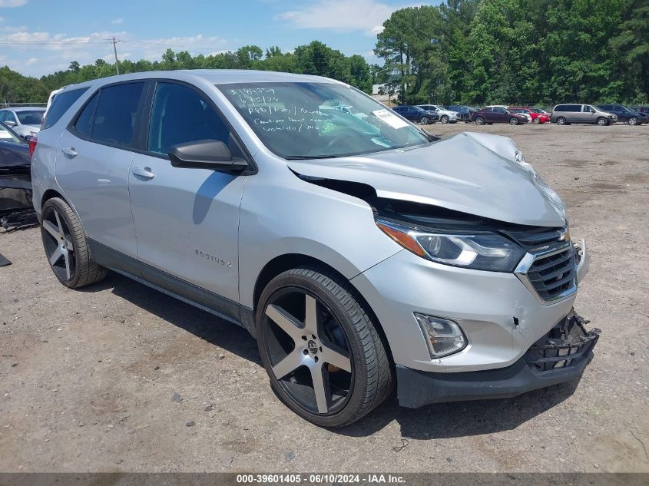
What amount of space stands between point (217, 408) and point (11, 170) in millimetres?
5527

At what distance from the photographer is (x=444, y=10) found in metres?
77.5

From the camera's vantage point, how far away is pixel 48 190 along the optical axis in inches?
190

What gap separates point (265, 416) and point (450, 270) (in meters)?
1.40

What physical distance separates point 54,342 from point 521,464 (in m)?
3.33

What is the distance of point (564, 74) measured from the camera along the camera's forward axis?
177 ft

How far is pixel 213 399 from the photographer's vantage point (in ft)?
10.4

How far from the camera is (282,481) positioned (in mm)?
2475

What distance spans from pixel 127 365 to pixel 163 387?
44cm

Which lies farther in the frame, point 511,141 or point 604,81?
point 604,81

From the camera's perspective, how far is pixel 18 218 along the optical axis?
7461 mm

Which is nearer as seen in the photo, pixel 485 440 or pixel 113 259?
pixel 485 440

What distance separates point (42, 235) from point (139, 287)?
1153 mm

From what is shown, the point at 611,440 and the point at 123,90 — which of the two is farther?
the point at 123,90

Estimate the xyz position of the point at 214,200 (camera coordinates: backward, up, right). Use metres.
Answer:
(-3.15, 0.25, -0.66)

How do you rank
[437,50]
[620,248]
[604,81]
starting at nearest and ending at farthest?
[620,248], [604,81], [437,50]

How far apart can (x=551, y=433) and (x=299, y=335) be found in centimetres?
140

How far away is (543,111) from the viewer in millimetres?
41875

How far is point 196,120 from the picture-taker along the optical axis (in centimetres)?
348

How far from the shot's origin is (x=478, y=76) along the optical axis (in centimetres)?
6288

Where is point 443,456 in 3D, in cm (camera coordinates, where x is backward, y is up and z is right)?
(-260, -105, 59)

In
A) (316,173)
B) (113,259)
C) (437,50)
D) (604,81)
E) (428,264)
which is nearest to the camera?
(428,264)

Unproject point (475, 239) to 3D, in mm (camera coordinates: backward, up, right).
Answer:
(-2418, 14, 693)
